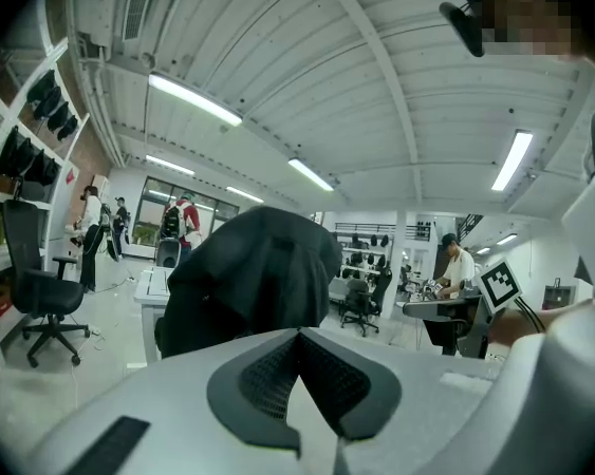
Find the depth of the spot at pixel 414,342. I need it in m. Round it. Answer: roughly 1.97m
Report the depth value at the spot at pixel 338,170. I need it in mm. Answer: roughly 3175mm
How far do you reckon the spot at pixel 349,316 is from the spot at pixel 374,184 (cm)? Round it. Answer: roughly 288cm
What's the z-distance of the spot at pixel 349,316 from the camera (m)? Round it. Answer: roughly 2.78m
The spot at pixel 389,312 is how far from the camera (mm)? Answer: roughly 3335mm
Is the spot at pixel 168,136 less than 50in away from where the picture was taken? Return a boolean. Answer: false
